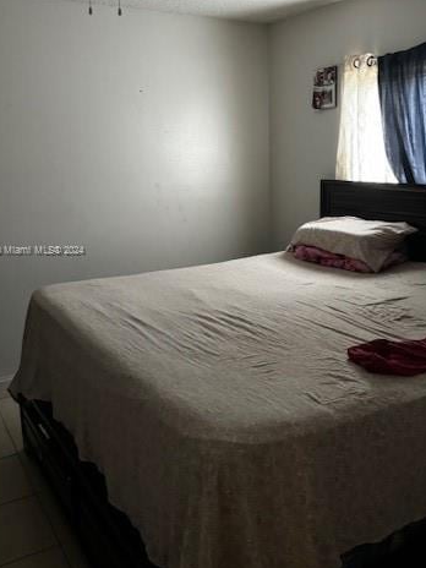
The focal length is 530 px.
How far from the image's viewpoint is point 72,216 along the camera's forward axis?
11.8 feet

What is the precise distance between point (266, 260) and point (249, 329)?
134 cm

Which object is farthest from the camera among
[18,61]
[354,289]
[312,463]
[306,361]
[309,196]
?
[309,196]

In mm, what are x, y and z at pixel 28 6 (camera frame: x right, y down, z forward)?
(-1130, -1702, 3207)

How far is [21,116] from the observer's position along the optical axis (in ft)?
10.9

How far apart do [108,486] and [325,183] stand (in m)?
2.66

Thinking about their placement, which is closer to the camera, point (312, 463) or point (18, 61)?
point (312, 463)

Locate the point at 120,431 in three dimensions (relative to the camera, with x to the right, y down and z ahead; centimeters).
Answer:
(-28, 45, 166)

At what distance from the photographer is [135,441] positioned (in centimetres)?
156

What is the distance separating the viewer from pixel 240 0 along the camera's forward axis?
3388mm

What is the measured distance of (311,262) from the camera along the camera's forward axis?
327 centimetres

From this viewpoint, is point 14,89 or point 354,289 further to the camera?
point 14,89

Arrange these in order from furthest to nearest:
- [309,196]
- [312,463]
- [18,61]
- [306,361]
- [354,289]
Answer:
[309,196]
[18,61]
[354,289]
[306,361]
[312,463]

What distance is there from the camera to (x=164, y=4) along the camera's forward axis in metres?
3.44

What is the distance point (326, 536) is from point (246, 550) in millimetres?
248

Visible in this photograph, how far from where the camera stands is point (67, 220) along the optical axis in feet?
11.8

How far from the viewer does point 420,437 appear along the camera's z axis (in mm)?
1513

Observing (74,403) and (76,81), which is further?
(76,81)

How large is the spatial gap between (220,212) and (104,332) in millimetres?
2290

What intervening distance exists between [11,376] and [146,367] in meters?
2.17

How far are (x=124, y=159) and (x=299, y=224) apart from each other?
4.78 ft

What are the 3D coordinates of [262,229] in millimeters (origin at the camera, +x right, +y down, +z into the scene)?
(421, -463, 4453)

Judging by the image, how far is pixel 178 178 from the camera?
3.94 metres
